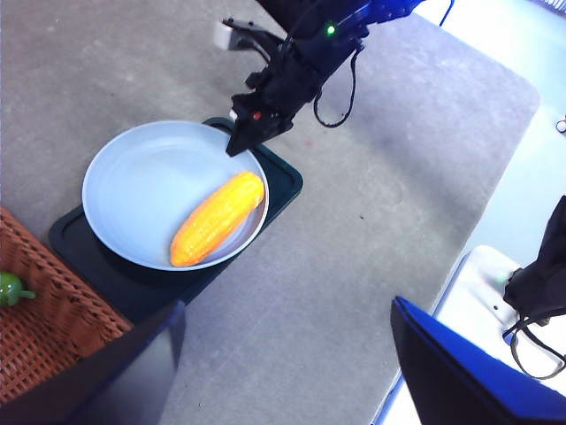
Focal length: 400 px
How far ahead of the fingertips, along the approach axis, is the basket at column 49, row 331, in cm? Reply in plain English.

Along where the gripper points, the separation between its tips and the basket at column 49, row 331 is 20.5 centimeters.

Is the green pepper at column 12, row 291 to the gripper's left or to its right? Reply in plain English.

The side of the gripper that the green pepper at column 12, row 291 is on is the left.

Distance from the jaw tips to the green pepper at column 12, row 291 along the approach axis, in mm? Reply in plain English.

In the pointing direction, the distance still to close between the jaws and the green pepper at column 12, row 291 is 200 millimeters.

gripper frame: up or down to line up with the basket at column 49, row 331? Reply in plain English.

In the gripper frame, the vertical direction toward the basket at column 49, row 331 is down.

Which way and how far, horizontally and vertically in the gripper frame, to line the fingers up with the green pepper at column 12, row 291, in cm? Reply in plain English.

The in-plane displacement from the gripper axis to the green pepper at column 12, row 291 amounts to 24.3 centimeters left and 11.7 centimeters down.

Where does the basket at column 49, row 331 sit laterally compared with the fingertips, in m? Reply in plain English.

The arm's lateral step to align the jaws with the basket at column 49, row 331 is 0.222 meters left.

